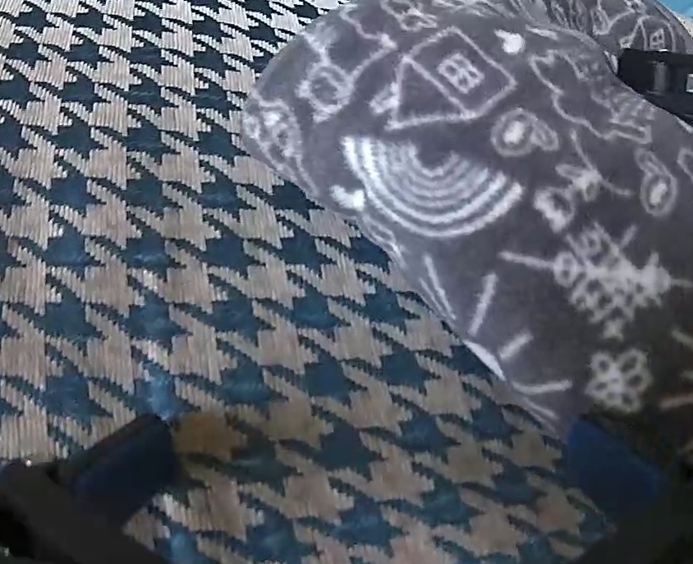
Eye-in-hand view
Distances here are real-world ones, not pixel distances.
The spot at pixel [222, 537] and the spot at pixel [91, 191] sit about 11 cm from each other.
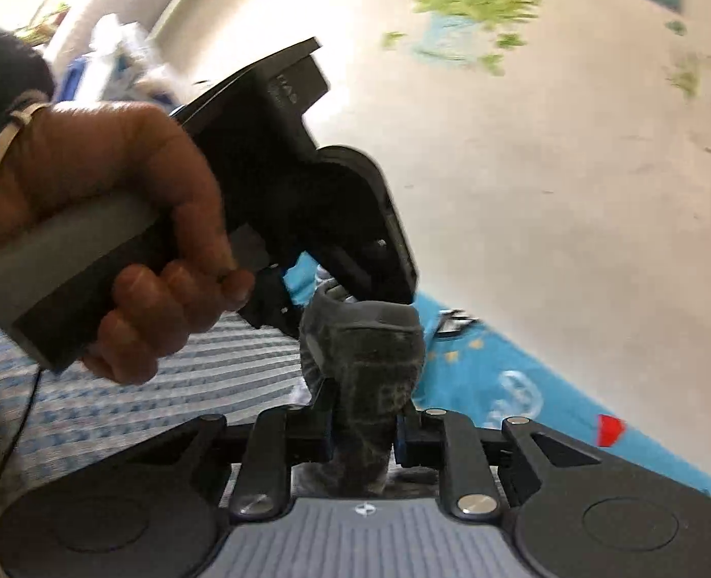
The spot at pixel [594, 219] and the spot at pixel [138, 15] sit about 176 cm from each other.
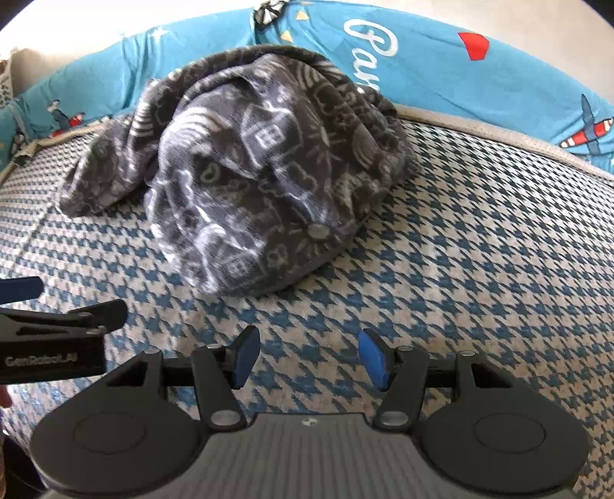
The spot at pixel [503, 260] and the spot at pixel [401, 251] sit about 10 cm from each other.
